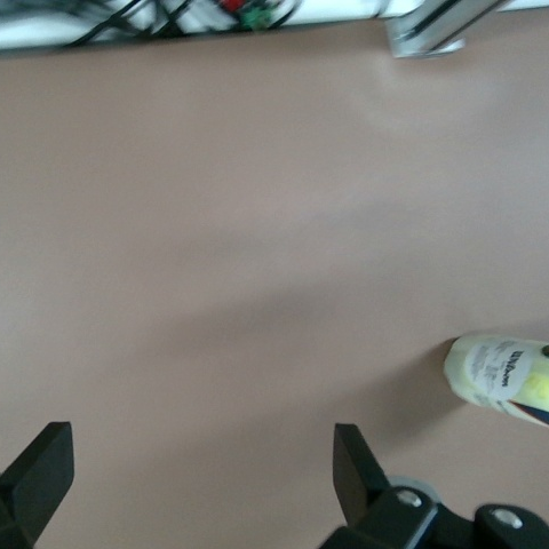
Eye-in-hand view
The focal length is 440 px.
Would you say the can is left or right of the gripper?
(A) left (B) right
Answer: B
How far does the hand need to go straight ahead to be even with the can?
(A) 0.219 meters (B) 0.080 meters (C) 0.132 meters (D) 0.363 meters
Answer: A
